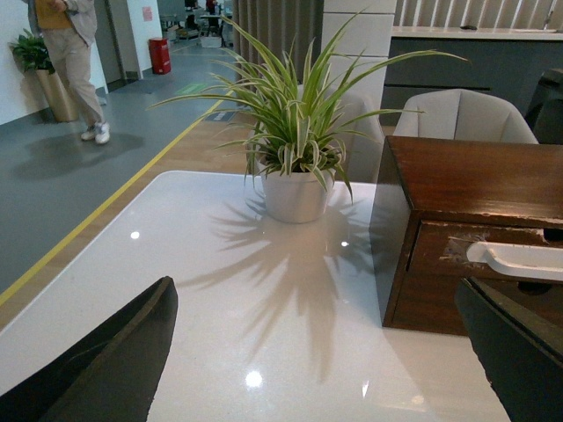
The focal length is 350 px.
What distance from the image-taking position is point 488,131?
110.7 cm

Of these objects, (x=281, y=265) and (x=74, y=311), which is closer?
(x=74, y=311)

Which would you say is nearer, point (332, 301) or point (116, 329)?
point (116, 329)

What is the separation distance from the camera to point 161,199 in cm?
84.4

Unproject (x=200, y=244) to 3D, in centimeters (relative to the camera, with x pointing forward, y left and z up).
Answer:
(68.9, 15.8, -5.8)

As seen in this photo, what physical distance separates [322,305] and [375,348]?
10.4 centimetres

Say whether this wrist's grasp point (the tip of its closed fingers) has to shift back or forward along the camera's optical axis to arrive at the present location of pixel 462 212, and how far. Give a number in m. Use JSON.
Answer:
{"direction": "forward", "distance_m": 0.295}

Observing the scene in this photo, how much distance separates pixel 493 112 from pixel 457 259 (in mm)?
906

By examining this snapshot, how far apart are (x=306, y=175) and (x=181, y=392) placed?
0.419 meters

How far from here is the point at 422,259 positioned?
429mm

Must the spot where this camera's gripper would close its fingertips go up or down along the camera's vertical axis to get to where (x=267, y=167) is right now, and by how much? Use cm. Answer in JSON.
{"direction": "up", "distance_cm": 11.4}

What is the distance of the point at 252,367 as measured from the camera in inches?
17.98

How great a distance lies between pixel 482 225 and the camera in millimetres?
397

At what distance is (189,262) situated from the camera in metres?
0.641

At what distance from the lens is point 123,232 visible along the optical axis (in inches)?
28.41

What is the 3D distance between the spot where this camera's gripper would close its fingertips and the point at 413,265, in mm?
371

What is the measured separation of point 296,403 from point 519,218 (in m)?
0.333

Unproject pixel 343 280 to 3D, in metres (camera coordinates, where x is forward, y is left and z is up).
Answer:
(0.603, -0.108, -0.112)

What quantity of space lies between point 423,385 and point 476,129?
0.954 meters

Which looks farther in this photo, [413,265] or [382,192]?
[382,192]

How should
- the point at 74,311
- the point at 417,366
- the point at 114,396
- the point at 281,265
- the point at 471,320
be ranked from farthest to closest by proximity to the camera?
1. the point at 281,265
2. the point at 74,311
3. the point at 417,366
4. the point at 471,320
5. the point at 114,396

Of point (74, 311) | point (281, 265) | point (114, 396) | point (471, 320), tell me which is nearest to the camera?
point (114, 396)

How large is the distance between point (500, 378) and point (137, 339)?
87 millimetres

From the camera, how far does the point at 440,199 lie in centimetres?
42.2

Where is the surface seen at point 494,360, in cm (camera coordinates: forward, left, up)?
(8.6, -5.3, -3.6)

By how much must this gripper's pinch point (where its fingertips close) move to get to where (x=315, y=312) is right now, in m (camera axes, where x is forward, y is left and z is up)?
(0.439, -0.044, -0.128)

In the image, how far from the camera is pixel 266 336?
0.500 metres
